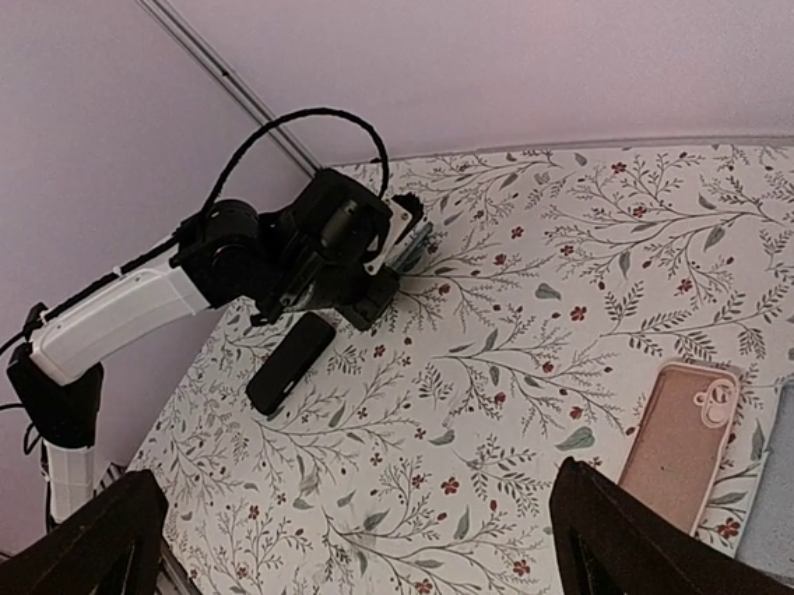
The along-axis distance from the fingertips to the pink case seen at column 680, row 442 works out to 13.4cm.
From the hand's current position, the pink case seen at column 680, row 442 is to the right.
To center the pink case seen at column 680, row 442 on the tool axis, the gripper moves 25.1cm right and 16.1cm down.
